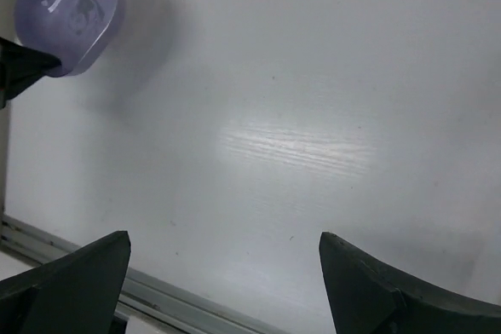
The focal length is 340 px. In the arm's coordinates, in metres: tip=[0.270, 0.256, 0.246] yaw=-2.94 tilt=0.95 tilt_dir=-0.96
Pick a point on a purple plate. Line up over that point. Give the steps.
Purple plate: pixel (70, 27)
Going straight down, the gripper lands at: (337, 211)
Gap right in the picture ≈ -0.319 m
Gap up in the picture ≈ 0.228 m
Picture right, in the arm's axes = (cos(yaw), sin(yaw)) = (cos(-2.94), sin(-2.94)) = (-0.980, -0.200)
Picture up, in the arm's axes = (-sin(yaw), cos(yaw)) = (0.200, -0.980)
Move = gap right × picture right + gap up × picture up = -0.319 × (-0.980, -0.200) + 0.228 × (0.200, -0.980) = (0.358, -0.160) m
Target = tip + move = (0.270, 0.256) + (0.358, -0.160) = (0.628, 0.096) m
Length of the move = √(0.358² + (-0.160)²) = 0.392 m
Lined up before the move (within 0.02 m)? 0.392 ≥ 0.02, so no
